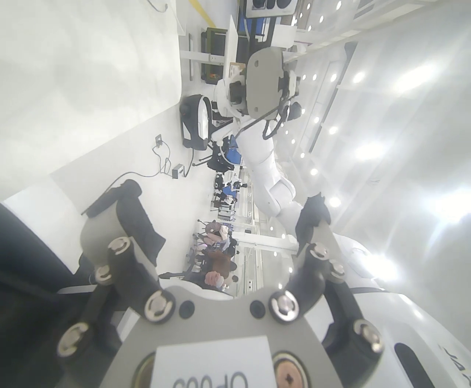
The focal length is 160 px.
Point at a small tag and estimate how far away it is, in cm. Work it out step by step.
Pixel: (241, 363)
Edge pixels: (155, 361), (272, 361)
Apparent size = 272 − 155 = 117 px
True size ≈ 3.2 cm
Depth = focal length × true size / apparent size = 160 × 3.2 / 117 = 4.4 cm
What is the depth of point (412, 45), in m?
3.536
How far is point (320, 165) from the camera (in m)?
5.674
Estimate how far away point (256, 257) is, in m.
6.115
